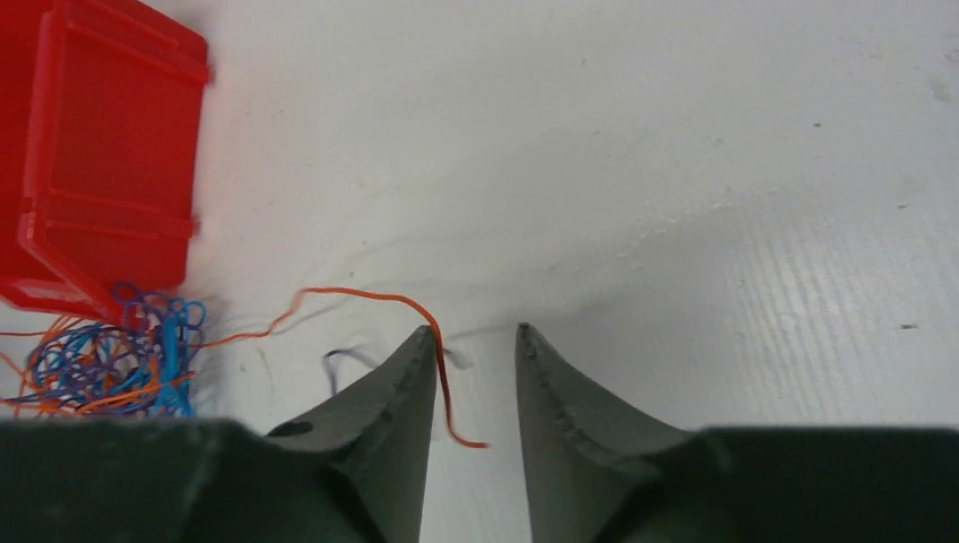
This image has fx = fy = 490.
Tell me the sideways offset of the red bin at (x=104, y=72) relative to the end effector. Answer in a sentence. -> Seen from the wrist camera, the red bin is offset from the fingertips by 181 millimeters to the left.
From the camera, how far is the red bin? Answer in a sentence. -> The red bin has a depth from the camera of 240 millimeters.
